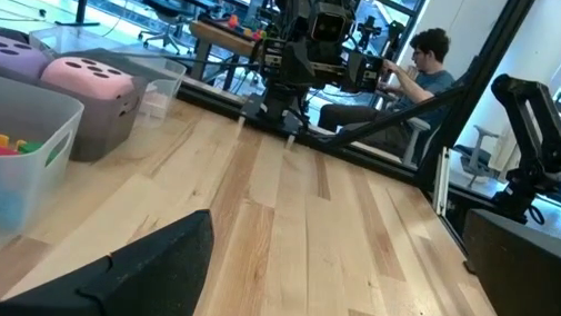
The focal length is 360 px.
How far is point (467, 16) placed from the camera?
3.93 metres

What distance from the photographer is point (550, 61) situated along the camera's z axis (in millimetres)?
3873

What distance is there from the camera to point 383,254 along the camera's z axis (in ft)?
1.55

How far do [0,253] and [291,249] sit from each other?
0.26 meters

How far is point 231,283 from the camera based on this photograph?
1.102 ft

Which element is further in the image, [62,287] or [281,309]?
[281,309]

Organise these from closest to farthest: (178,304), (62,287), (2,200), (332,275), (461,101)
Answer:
(62,287), (178,304), (2,200), (332,275), (461,101)

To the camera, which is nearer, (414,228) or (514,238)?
(514,238)

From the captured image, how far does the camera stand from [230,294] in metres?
0.32

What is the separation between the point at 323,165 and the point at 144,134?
0.32m

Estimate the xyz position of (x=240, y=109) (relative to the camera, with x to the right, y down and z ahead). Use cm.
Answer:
(-8.1, -10.0, 76.5)

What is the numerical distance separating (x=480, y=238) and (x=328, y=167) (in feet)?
1.99

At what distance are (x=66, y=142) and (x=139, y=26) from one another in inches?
179.20

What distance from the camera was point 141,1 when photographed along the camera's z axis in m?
4.30

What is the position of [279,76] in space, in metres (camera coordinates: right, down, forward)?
(0.000, -0.126, 0.563)

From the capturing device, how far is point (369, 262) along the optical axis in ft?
1.46

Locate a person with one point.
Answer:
[423,63]

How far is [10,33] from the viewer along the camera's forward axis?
1.607 ft
